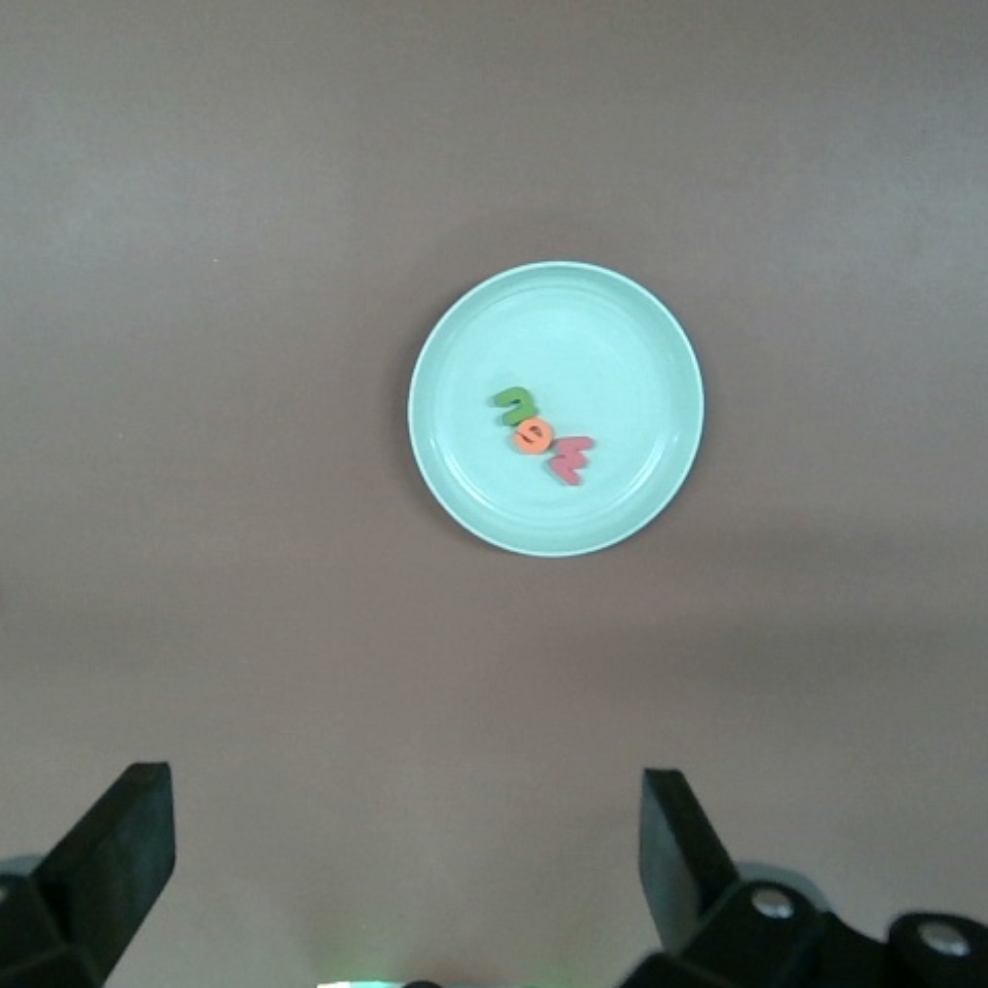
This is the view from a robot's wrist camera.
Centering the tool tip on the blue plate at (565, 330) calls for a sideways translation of 3.2 inches to the right.
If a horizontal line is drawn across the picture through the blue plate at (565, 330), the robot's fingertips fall below it.
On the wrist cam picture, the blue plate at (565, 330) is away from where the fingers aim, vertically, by 5.1 inches up.
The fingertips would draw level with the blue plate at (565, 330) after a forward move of 15.5 inches.
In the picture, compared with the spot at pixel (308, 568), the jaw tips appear lower.
